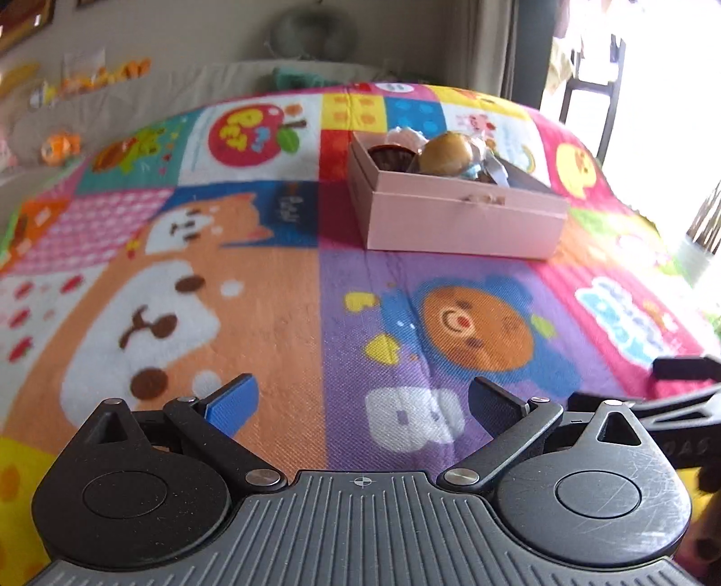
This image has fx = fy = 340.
the surface at [535, 206] z-depth ... 27.6 cm
straight-line distance the surface at [169, 326] to the surface at [183, 318] ... 1.1 cm
dist the surface at [535, 206] to the surface at [545, 410] ... 25.2 cm
farther item, the surface at [169, 326] vs the surface at [169, 391] ... the surface at [169, 326]
the surface at [303, 48] ↔ the surface at [169, 391] distance ... 128.0 cm
distance camera to the surface at [183, 318] ... 19.1 cm
excess range of the surface at [303, 48] relative to the surface at [128, 190] ... 59.7 cm
camera-to-surface at [545, 410] distance ... 8.0 cm
